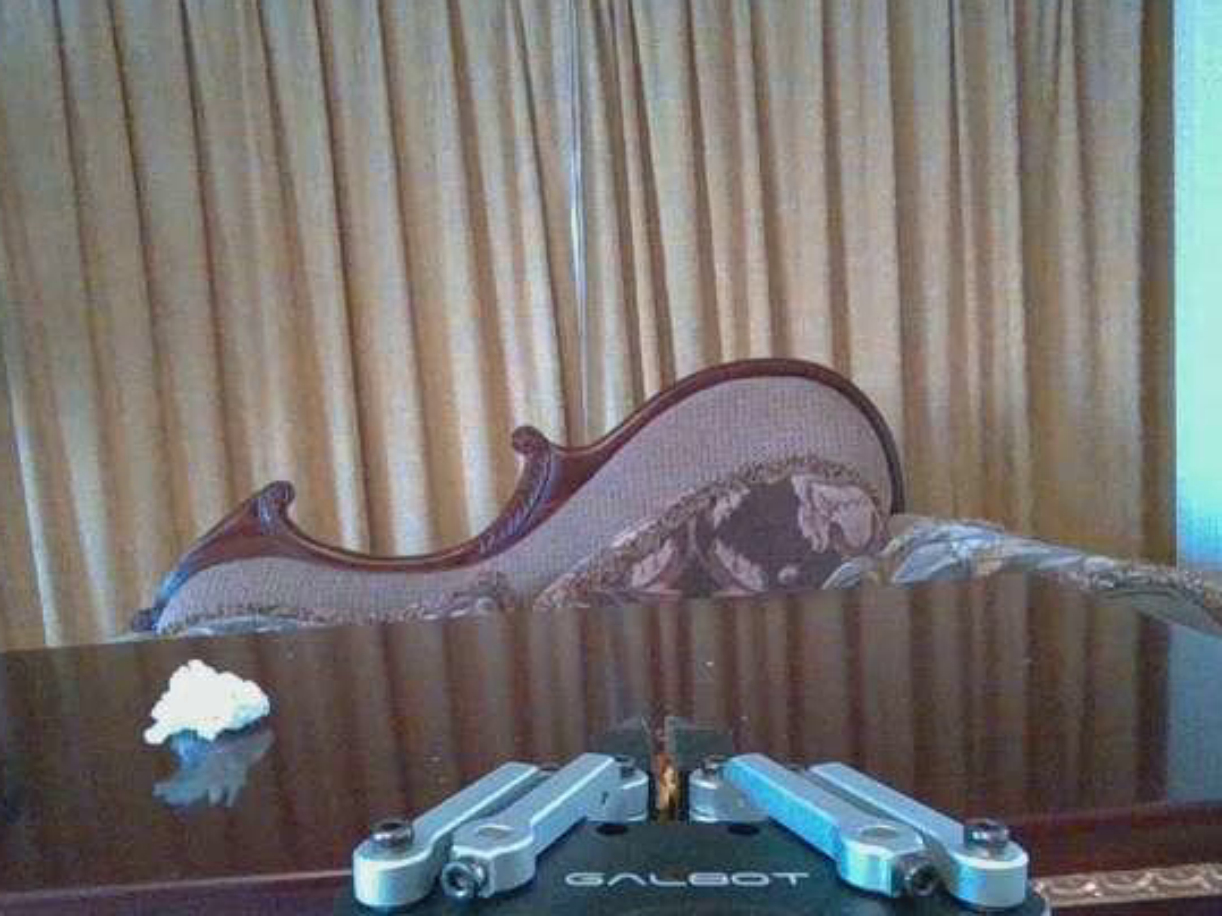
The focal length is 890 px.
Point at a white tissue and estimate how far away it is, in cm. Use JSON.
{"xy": [207, 704], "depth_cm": 49.9}
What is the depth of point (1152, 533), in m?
2.493
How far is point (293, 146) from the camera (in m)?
2.338
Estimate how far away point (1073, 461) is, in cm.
251.3
